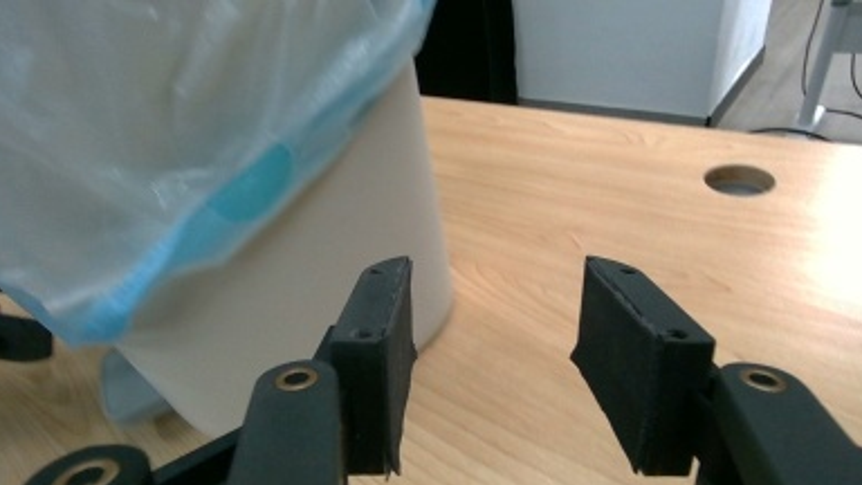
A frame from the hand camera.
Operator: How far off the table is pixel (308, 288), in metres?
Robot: 0.088 m
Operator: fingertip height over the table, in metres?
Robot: 0.141 m
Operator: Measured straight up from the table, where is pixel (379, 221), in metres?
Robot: 0.100 m
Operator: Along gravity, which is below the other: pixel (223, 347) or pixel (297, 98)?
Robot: pixel (223, 347)
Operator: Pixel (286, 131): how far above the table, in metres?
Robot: 0.161 m
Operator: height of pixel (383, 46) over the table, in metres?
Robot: 0.175 m
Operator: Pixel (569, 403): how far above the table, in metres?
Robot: 0.000 m
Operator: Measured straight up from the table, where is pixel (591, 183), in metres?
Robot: 0.000 m
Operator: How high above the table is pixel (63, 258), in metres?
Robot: 0.142 m
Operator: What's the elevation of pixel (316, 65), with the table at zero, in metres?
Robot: 0.177 m
